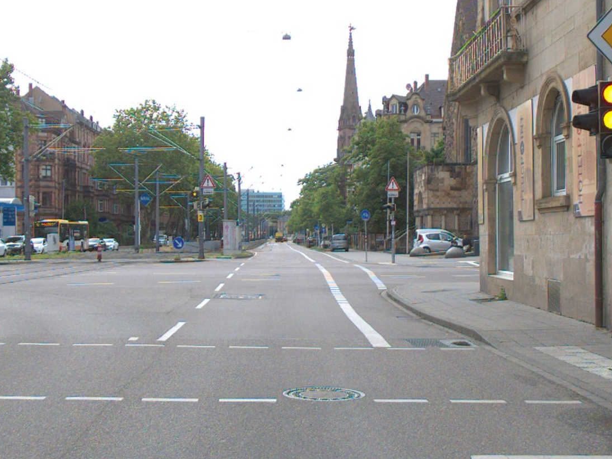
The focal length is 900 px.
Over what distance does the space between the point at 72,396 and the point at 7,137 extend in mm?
72304

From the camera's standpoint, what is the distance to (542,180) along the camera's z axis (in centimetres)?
1681

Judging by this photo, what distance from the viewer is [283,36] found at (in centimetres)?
3699

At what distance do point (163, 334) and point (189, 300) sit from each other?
25.0ft

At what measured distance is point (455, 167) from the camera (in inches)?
2850

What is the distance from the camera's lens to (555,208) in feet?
52.6

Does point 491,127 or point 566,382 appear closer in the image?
point 566,382

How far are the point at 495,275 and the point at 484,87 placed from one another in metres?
4.04

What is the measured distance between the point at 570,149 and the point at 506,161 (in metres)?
5.72

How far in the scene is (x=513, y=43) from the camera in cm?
1750

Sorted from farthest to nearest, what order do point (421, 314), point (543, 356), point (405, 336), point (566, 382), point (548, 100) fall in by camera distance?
point (421, 314) > point (548, 100) > point (405, 336) > point (543, 356) > point (566, 382)

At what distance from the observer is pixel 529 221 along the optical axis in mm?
17686

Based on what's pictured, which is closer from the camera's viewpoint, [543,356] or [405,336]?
[543,356]

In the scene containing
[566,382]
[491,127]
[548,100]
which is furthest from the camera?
[491,127]

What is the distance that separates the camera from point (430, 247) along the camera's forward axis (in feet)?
211

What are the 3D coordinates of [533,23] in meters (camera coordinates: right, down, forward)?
(4.35, -3.75, 17.32)

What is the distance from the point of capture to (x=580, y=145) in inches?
573

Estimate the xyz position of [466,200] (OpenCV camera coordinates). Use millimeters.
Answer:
(12799, -2180, 72311)

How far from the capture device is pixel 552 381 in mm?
9272

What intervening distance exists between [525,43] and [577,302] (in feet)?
17.6

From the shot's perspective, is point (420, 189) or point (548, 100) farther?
point (420, 189)

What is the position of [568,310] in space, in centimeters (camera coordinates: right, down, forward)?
(445, 131, 1538)

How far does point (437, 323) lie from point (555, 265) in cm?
230
